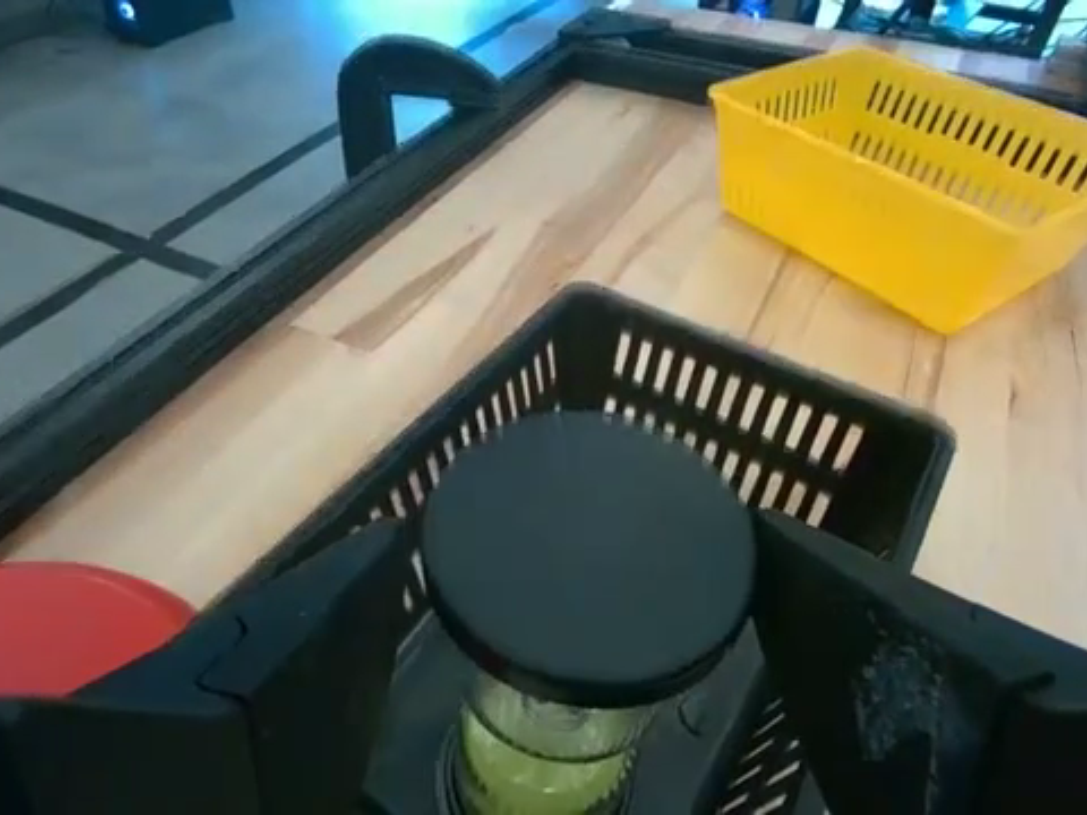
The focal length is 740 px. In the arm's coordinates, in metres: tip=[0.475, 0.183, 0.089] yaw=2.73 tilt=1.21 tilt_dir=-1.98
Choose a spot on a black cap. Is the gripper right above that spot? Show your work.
Black cap: at (580, 555)
Where the gripper would land: (584, 542)
Offset right in the picture ≈ -0.001 m
Offset up in the picture ≈ -0.009 m
Picture right, in the arm's axes = (cos(yaw), sin(yaw)) = (cos(2.73), sin(2.73)) = (-0.916, 0.400)
Picture up, in the arm's axes = (-sin(yaw), cos(yaw)) = (-0.400, -0.916)
Move = offset right * picture right + offset up * picture up = -0.001 * (-0.916, 0.400) + (-0.009) * (-0.400, -0.916) = (0.005, 0.008) m
Goal = tip + move = (0.475, 0.183) + (0.005, 0.008) = (0.480, 0.191) m
Length of the move = sqrt(0.005^2 + 0.008^2) = 0.009 m
Lined up (within 0.02 m)? 0.009 < 0.02, so yes
